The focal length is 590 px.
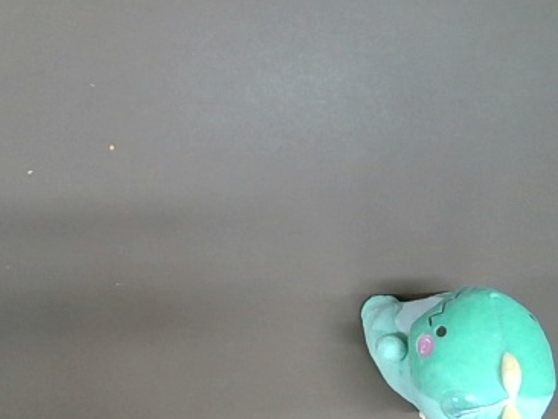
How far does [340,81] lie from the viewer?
57.0 centimetres

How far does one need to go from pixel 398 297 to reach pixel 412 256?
43mm

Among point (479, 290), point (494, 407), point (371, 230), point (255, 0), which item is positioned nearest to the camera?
point (494, 407)

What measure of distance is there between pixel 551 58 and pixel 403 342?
0.304m

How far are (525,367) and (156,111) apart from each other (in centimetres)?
37.5

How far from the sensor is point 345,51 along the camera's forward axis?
56.7 cm

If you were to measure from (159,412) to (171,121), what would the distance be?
11.65 inches

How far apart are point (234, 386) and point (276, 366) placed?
0.048 meters

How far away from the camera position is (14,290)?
56.0cm

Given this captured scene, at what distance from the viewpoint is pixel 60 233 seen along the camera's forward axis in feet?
1.833

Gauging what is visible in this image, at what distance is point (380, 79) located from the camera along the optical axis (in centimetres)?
57.4

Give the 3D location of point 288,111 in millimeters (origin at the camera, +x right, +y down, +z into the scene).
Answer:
(8, -92, 568)

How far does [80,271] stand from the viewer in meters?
0.565

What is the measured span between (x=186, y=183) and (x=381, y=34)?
0.229 m

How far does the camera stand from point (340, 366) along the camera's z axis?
23.79 inches

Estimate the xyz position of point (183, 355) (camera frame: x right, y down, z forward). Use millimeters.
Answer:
(-97, 148, 586)

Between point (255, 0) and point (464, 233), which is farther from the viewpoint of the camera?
point (464, 233)

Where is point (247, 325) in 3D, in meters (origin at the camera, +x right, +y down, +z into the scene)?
(-0.032, 0.116, 0.589)

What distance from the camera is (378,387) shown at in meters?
0.611

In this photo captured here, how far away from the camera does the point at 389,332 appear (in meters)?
0.528

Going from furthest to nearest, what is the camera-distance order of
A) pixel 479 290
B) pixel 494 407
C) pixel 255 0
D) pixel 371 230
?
pixel 371 230 → pixel 255 0 → pixel 479 290 → pixel 494 407

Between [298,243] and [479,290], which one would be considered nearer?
[479,290]

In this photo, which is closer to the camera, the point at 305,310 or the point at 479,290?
the point at 479,290
